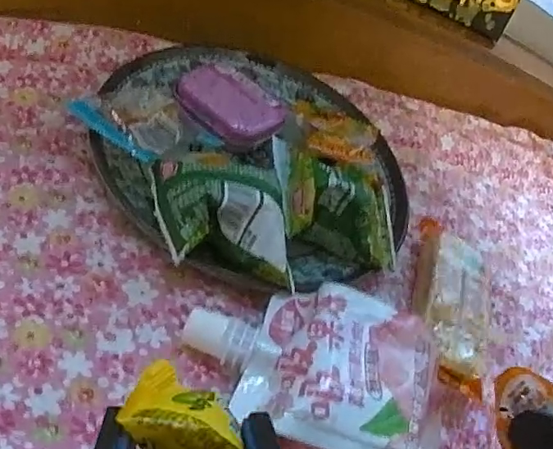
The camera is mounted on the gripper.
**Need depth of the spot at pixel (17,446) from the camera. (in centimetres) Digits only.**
13.3

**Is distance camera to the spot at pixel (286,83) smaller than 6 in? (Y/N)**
N

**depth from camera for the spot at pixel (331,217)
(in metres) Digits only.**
0.235

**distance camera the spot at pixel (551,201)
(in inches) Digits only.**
16.6

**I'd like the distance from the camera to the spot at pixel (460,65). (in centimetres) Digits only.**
36.7

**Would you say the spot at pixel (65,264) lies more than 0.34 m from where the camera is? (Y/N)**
N

